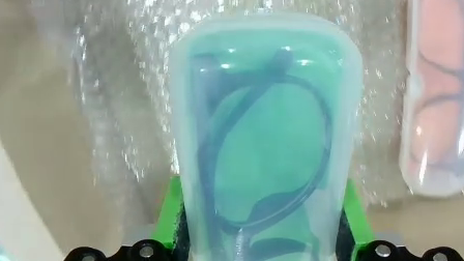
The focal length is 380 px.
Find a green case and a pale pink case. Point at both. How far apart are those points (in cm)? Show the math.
Green case: at (264, 193), depth: about 12.6 cm
Pale pink case: at (450, 74), depth: about 22.2 cm
Gap across the image: about 12.8 cm
Depth gap = 22.2 - 12.6 = 9.6 cm
Straight-line distance = sqrt(gap across the image^2 + depth gap^2) = sqrt(12.8^2 + 9.6^2) = 16.0 cm
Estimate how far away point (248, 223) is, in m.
0.13
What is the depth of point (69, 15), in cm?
20.8
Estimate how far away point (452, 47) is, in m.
0.21
